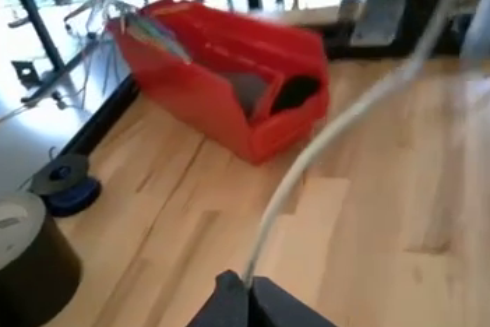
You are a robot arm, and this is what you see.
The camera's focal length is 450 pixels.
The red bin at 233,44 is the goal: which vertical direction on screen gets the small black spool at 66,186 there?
up
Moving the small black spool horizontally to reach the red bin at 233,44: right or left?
right
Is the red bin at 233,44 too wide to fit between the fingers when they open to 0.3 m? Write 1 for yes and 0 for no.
0
